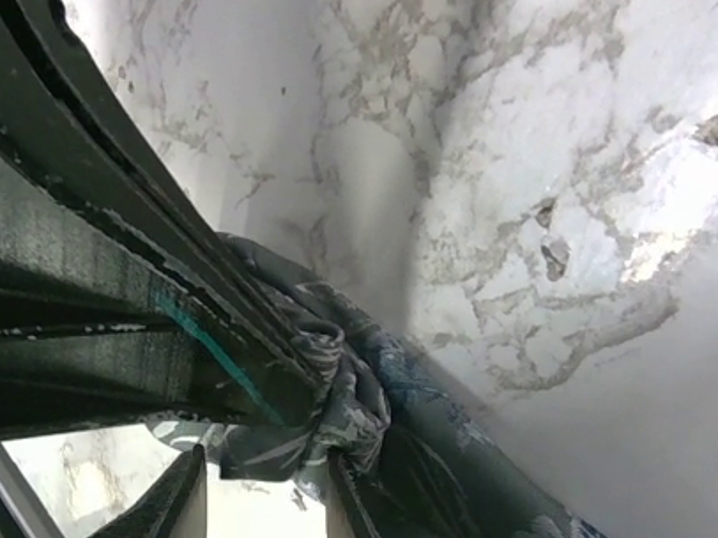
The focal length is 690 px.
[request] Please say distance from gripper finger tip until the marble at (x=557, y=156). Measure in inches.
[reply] approximately 3.2 in
